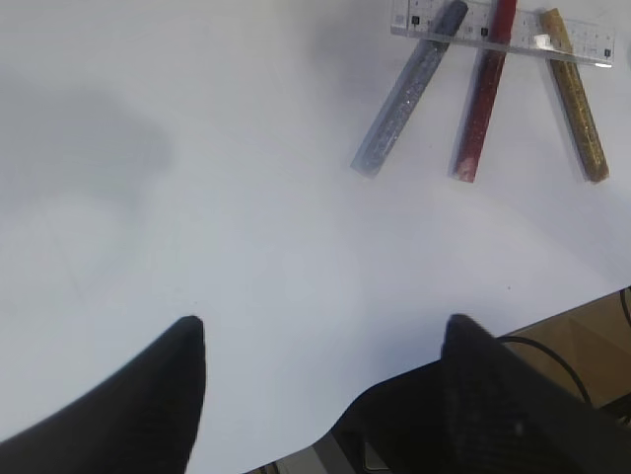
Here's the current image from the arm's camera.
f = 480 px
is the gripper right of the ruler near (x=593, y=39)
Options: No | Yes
No
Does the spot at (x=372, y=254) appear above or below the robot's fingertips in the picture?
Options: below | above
above
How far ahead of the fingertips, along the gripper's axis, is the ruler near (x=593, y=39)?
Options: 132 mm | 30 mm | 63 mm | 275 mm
275 mm
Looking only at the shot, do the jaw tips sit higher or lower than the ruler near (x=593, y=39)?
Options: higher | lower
lower
